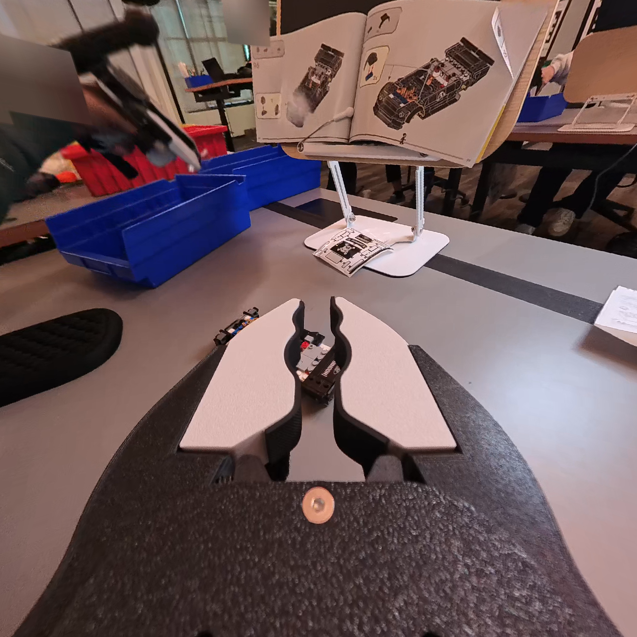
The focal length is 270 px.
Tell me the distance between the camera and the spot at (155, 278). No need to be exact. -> 17 inches
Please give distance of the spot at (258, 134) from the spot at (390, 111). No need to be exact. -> 10 inches
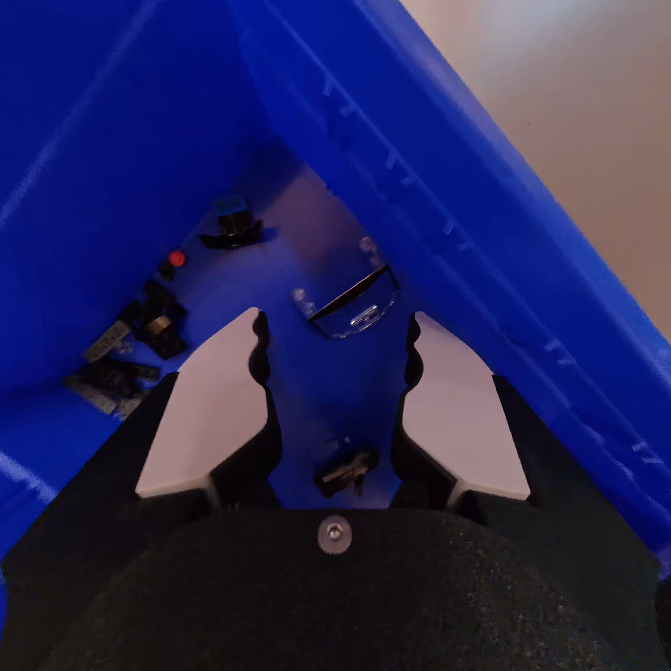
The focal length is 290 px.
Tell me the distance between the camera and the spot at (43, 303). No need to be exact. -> 5 inches
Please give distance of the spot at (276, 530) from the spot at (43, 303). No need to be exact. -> 5 inches
